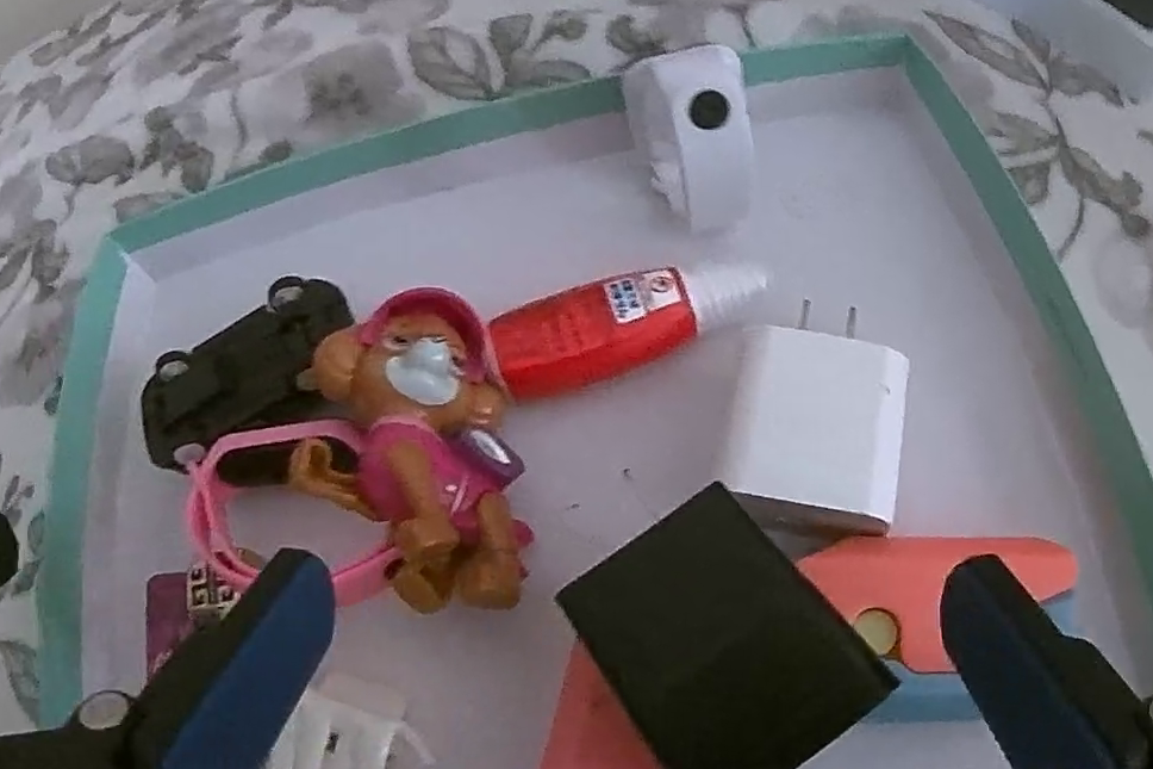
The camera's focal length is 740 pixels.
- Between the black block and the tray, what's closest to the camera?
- the black block
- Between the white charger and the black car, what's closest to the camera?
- the white charger
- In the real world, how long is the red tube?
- 7.3 cm
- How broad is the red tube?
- 2.4 cm
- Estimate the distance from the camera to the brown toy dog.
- 16.0 cm
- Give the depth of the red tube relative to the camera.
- 18.1 cm
